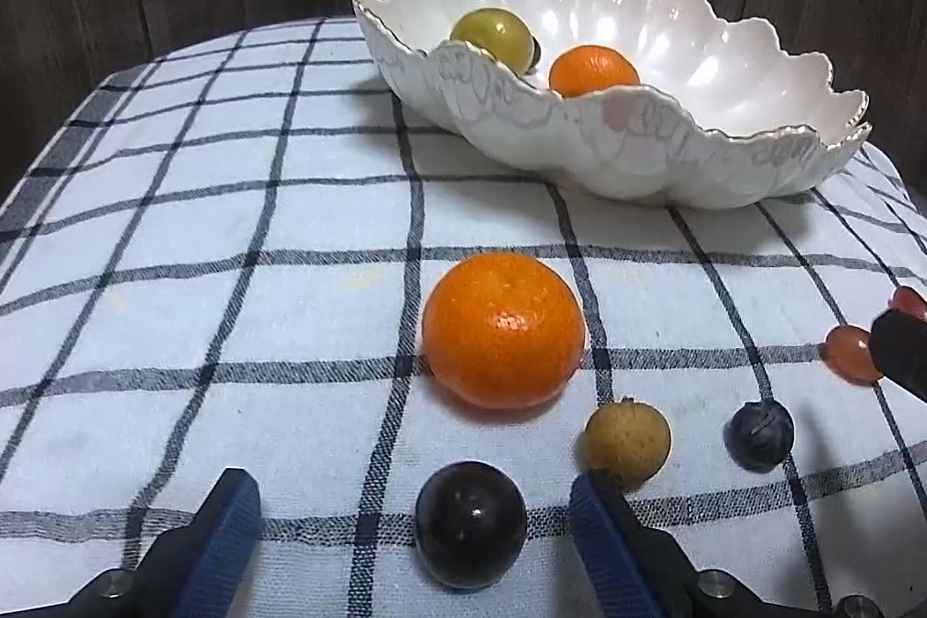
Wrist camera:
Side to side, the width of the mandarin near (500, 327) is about 43 mm.
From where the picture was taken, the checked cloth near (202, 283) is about 187 mm away.
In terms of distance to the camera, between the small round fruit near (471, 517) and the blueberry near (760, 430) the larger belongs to the blueberry.
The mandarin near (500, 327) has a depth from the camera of 133 mm.
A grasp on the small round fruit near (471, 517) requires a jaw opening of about 24 mm.
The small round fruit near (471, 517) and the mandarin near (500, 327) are 48 mm apart.
